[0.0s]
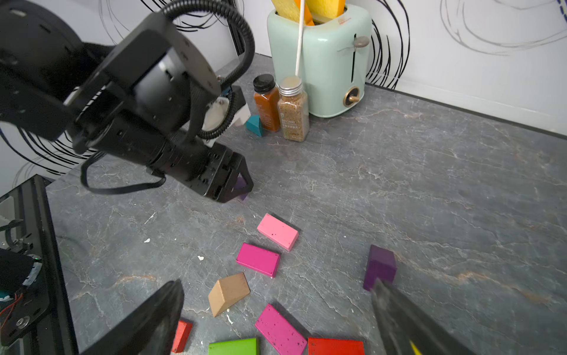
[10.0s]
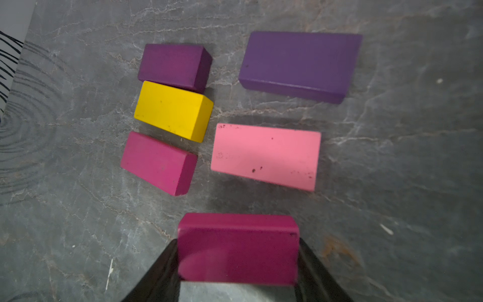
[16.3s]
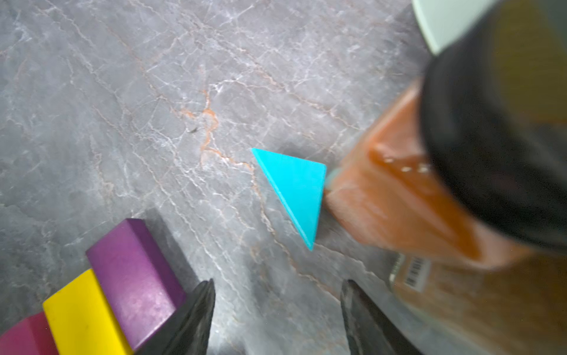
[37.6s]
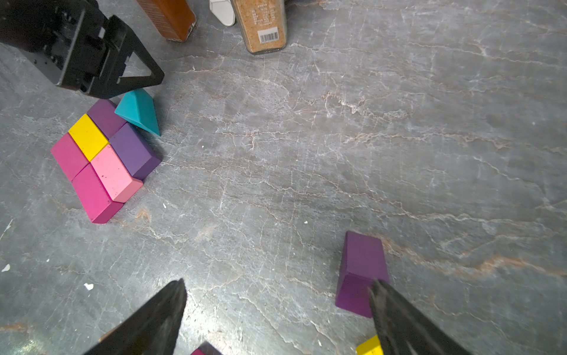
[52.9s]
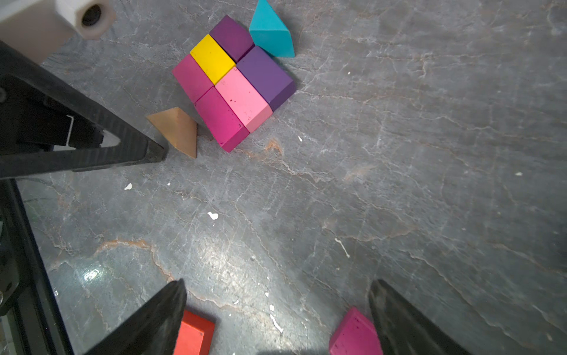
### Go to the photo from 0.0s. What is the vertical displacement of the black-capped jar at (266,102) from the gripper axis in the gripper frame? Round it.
3 cm up in the wrist view.

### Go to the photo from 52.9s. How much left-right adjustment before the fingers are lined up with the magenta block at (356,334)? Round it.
Roughly 5 cm to the right.

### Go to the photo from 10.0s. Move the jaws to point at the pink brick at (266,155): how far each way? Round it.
Adjust 2 cm to the right and 4 cm up.

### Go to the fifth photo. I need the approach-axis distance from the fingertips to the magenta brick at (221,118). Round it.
13 cm along the approach axis.

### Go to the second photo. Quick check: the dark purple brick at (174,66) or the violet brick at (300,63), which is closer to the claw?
The answer is the violet brick.

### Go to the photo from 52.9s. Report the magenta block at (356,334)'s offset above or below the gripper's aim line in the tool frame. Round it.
Should be 5 cm down.

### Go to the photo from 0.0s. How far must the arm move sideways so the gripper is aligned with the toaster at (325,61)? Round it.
It's 8 cm to the right.

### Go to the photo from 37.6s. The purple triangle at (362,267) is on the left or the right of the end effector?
Looks like right.

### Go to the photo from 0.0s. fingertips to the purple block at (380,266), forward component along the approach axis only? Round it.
Around 11 cm to go.

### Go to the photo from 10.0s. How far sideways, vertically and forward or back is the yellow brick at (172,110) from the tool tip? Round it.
Roughly 5 cm to the left, 6 cm up and 6 cm forward.

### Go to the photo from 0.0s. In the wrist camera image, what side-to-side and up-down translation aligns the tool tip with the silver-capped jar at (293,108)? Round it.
Just 3 cm to the right and 3 cm up.

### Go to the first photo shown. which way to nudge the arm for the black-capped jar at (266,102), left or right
Confirmed: left.

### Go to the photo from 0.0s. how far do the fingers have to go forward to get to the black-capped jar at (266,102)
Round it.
Close to 35 cm.

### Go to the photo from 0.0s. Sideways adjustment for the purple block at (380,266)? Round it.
13 cm to the right to line up with the purple block at (380,266).

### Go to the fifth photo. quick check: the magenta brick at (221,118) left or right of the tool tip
Left, I think.

